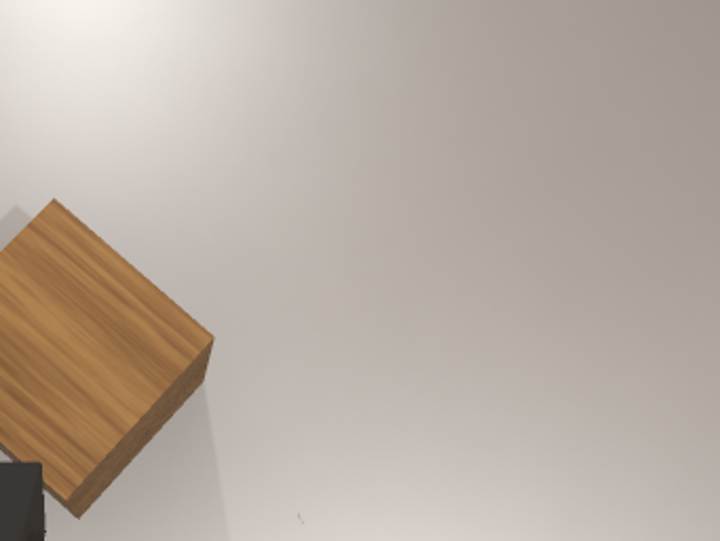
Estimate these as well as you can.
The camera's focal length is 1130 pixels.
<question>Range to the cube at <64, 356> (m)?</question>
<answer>~0.240 m.</answer>
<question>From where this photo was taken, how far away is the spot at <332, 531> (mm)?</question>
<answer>~287 mm.</answer>
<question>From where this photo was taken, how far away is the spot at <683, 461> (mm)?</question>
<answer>~310 mm.</answer>
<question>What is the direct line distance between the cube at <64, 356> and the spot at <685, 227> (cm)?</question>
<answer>~18.2 cm.</answer>
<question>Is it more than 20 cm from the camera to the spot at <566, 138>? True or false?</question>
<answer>True.</answer>
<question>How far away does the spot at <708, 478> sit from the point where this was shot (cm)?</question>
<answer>~31.0 cm.</answer>
